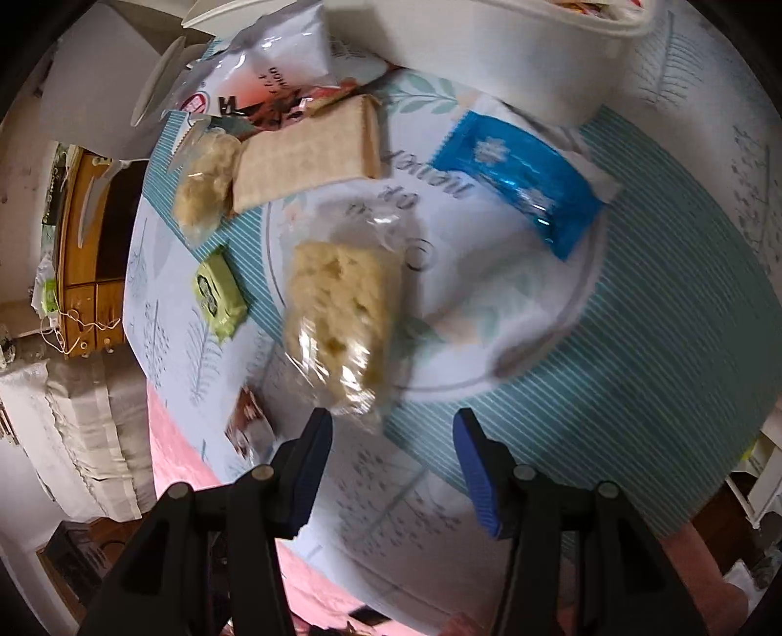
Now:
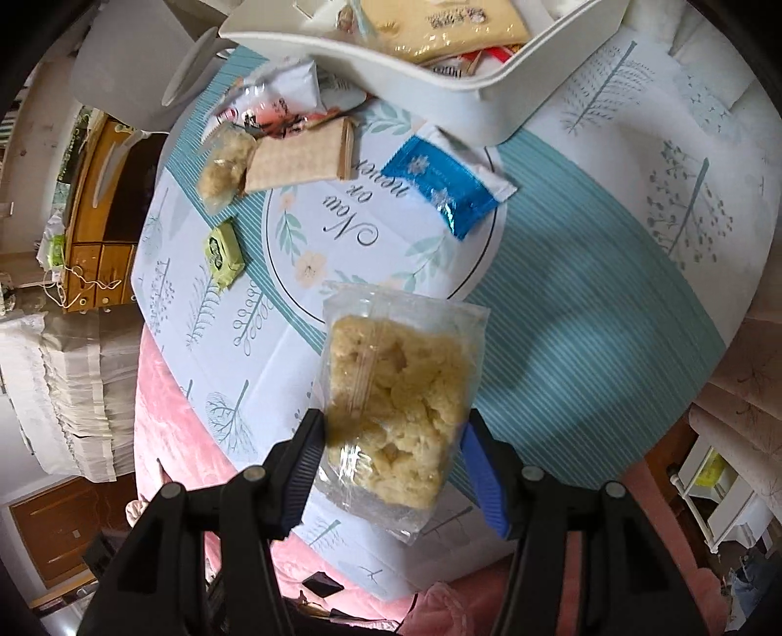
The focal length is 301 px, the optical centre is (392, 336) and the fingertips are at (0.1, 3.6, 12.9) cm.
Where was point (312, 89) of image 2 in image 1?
[320, 46]
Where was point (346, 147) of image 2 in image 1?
[371, 132]
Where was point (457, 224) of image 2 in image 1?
[558, 235]
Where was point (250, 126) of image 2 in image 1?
[229, 115]
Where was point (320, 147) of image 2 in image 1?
[332, 136]
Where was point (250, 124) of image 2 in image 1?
[229, 113]
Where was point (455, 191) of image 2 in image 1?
[551, 187]
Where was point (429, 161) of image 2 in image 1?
[507, 145]
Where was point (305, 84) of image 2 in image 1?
[309, 39]
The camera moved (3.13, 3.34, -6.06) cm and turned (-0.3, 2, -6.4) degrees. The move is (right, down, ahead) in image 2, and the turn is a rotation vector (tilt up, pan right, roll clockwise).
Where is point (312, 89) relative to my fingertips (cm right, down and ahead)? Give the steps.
Match in image 1: (320, 46)
Lens distortion: too large to triangulate
Estimated depth ≈ 13.4 cm
Right of the camera ≈ -4.9 cm
Down from the camera ≈ -15.2 cm
Offset = (right, down, depth) − fingertips = (-4.9, -15.2, 13.4) − (0.1, 3.6, 12.9) = (-5.0, -18.8, 0.5) cm
Between the fingers? no
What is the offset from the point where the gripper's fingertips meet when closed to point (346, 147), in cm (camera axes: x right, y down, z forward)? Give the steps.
Match in image 1: (371, 132)
Lens distortion: too large to triangulate
Estimated depth ≈ 19.6 cm
Right of the camera ≈ -3.5 cm
Down from the camera ≈ -14.6 cm
Offset = (right, down, depth) − fingertips = (-3.5, -14.6, 19.6) − (0.1, 3.6, 12.9) = (-3.6, -18.2, 6.7) cm
Between the fingers? no
